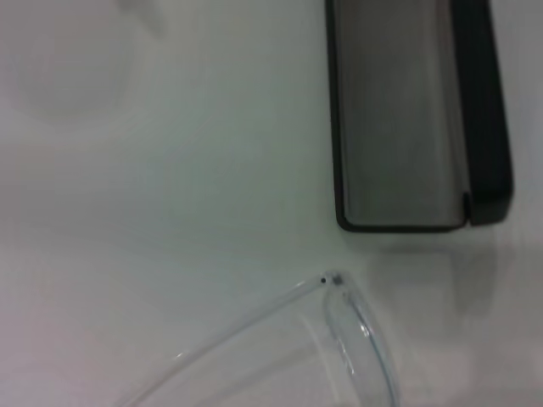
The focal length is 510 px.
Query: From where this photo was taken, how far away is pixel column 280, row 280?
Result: Roughly 0.272 meters from the viewpoint.
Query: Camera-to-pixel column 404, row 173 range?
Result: Depth: 0.287 meters.
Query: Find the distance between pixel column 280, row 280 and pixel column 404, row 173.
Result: ~0.091 meters
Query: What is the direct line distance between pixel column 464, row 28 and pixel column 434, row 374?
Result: Roughly 0.173 meters in a straight line.
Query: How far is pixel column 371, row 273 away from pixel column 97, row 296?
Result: roughly 0.143 meters
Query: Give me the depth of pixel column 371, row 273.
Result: The camera is 0.279 meters from pixel column 371, row 273.
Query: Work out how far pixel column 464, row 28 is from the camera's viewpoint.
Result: Roughly 0.236 meters.
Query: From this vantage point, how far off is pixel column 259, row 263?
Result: Pixel column 259, row 263 sits about 0.273 meters away.
